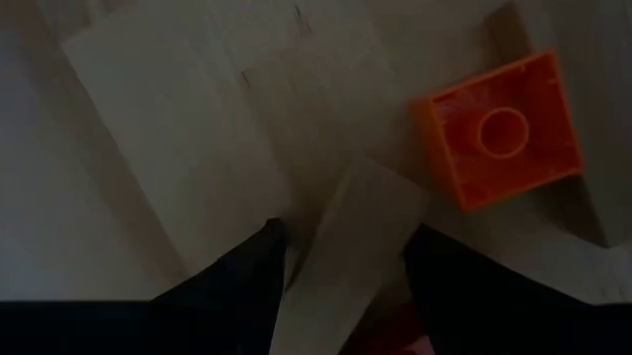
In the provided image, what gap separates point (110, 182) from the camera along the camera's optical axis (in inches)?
4.35

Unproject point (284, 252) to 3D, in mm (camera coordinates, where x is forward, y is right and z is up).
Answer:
(99, -10, -23)

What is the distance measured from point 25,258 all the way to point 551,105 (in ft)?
0.57

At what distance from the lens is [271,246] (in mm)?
83

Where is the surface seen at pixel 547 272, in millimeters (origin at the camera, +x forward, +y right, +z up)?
(107, 78, -32)

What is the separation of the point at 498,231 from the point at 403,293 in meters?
0.04

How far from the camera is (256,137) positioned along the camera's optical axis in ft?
0.34

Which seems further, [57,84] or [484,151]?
[57,84]

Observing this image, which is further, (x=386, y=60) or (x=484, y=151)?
(x=386, y=60)

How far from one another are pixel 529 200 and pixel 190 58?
0.12m

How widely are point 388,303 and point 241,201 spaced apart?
6.2 centimetres

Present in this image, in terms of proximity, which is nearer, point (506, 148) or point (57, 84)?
point (506, 148)

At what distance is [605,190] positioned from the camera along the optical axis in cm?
9.0

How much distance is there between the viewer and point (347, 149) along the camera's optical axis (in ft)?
0.34

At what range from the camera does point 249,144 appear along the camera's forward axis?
0.347ft

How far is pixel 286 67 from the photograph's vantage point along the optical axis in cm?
10.1

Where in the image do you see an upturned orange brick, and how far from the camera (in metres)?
[503,128], 0.080 metres

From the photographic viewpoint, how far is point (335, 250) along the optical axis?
0.10 meters
